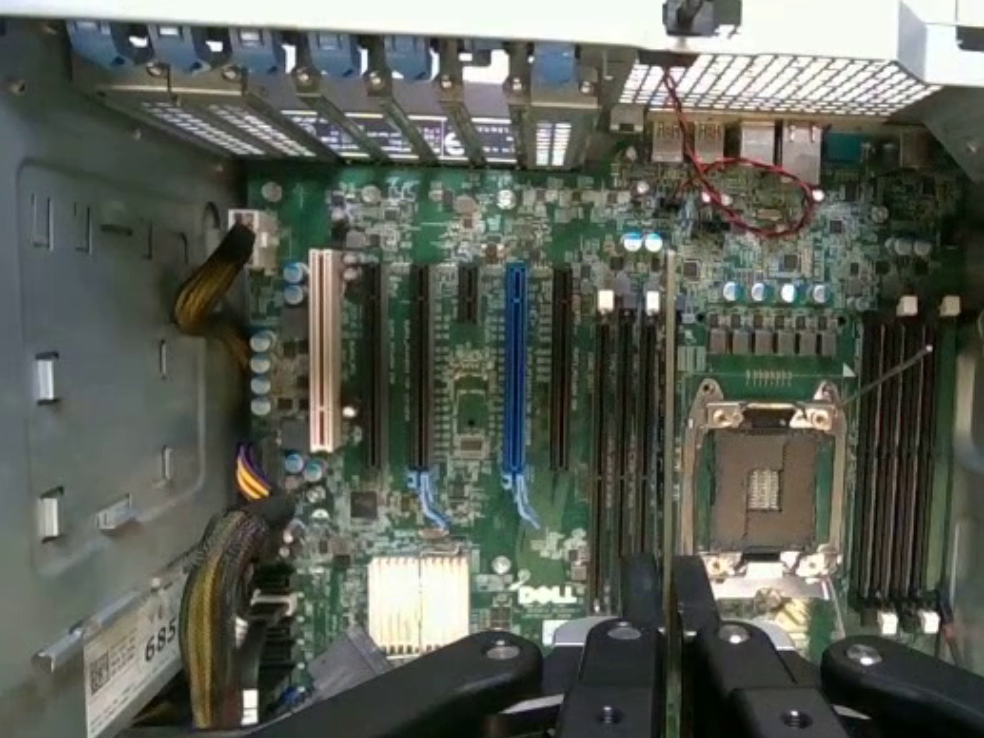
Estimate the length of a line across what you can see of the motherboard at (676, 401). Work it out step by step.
Actual span: about 32.1 cm
Opposite edges: (252, 425), (951, 387)
Apparent span = sqrt((951 - 252)^2 + (425 - 387)^2) = 700 px
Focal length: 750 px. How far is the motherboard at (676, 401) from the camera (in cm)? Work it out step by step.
Distance from the camera = focal length * actual span / apparent span = 750 * 32.1 / 700 = 34.4 cm
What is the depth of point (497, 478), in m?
0.339
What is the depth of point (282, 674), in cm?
33.4
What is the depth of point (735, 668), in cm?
9.9
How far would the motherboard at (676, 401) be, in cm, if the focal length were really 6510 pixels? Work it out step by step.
Distance from the camera = focal length * actual span / apparent span = 6510 * 32.1 / 700 = 298.5 cm
